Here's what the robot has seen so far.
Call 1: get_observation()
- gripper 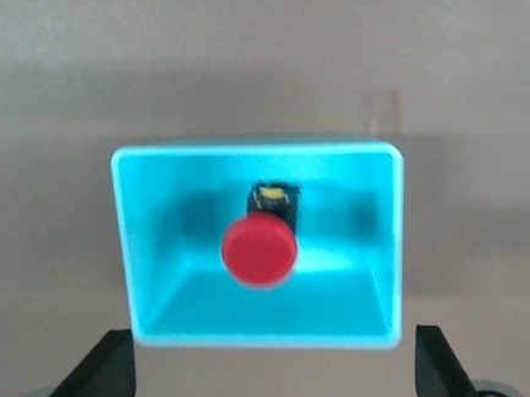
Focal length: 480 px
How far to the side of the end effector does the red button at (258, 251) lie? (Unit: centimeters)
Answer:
left by 1.4 cm
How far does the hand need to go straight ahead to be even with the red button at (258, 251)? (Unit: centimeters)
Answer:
7.2 cm
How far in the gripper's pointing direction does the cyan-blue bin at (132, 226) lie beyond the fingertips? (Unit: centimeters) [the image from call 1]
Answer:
8.5 cm
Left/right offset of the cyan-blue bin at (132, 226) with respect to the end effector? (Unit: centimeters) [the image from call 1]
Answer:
left by 8.1 cm
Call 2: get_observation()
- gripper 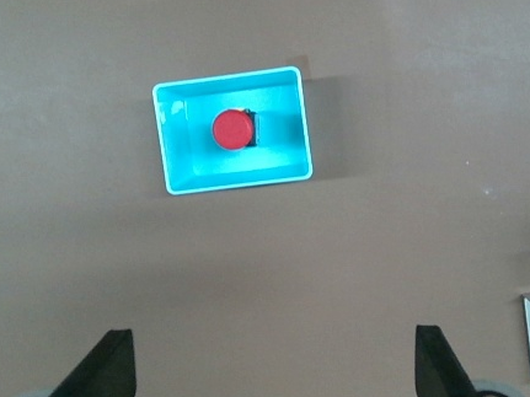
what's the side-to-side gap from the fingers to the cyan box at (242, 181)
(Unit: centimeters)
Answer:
left by 5.5 cm
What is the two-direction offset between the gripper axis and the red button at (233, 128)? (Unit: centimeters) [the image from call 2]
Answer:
left by 6.1 cm, then up by 6.6 cm
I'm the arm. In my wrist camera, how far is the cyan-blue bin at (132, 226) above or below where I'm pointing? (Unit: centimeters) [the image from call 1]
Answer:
up by 2.0 cm
